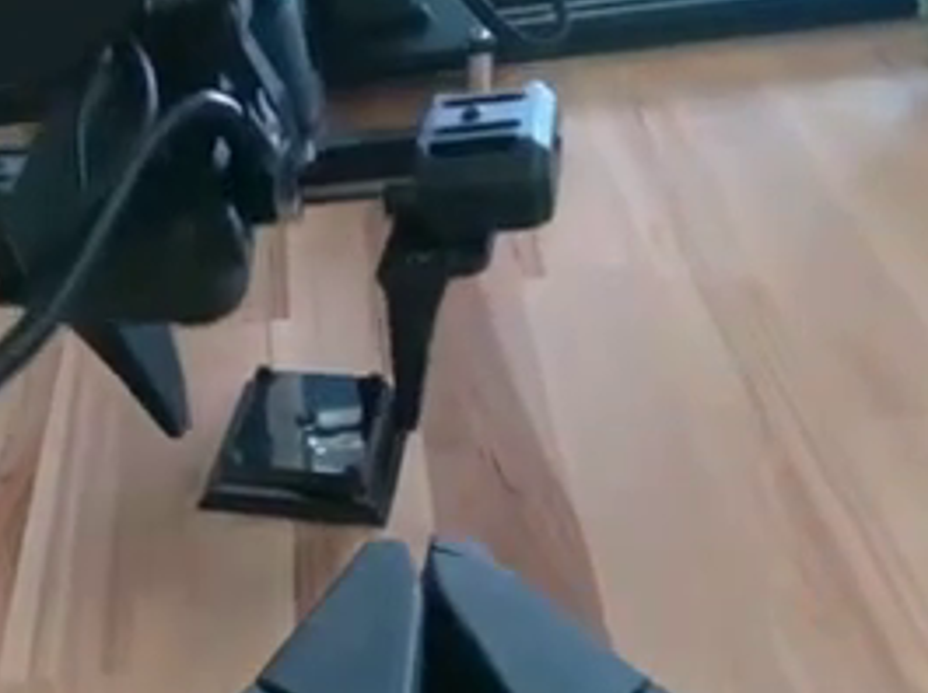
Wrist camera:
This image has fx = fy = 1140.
Measure the width of the small black square plate at (309, 446) from the image. I need it in metres. A rough figure will do. Answer: 0.06
How far into the scene is the small black square plate at (309, 446), counting from the camera? I need it in metres. A rough figure will do. Answer: 0.38
